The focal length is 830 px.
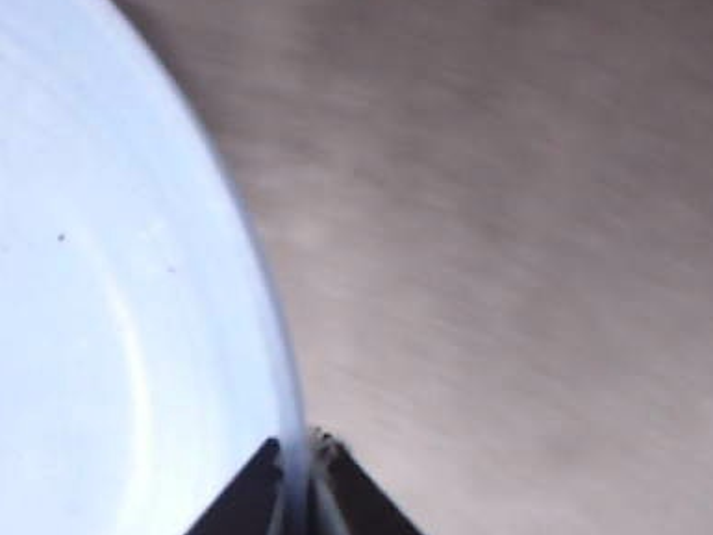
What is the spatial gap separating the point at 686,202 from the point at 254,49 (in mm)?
180

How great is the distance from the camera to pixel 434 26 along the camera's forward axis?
0.320 meters

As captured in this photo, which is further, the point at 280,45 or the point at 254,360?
the point at 280,45

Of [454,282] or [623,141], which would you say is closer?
[623,141]

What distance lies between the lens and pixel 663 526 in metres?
0.287

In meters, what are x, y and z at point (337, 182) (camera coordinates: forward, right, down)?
(0.336, -0.007, -0.034)

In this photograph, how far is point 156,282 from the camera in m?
0.166

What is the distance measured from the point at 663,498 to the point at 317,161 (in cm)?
17.8

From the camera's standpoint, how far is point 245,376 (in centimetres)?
15.7

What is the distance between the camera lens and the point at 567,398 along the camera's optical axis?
300 mm

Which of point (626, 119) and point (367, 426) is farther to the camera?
point (367, 426)

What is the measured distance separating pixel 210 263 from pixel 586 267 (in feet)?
0.571

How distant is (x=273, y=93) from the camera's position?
348 millimetres

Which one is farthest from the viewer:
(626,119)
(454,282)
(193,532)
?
(454,282)

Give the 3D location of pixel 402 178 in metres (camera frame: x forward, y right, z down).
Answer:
(0.325, 0.018, -0.034)

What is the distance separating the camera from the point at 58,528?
6.86 inches

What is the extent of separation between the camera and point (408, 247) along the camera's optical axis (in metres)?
0.324

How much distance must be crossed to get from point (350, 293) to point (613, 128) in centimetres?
11.4

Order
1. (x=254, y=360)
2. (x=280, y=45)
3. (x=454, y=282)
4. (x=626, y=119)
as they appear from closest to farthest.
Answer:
(x=254, y=360) → (x=626, y=119) → (x=454, y=282) → (x=280, y=45)

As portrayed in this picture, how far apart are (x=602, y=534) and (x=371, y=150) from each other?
16.4 centimetres

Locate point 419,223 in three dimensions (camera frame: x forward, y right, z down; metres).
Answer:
(0.322, 0.024, -0.017)

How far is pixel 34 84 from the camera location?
0.548 ft

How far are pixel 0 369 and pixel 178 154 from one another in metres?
0.062
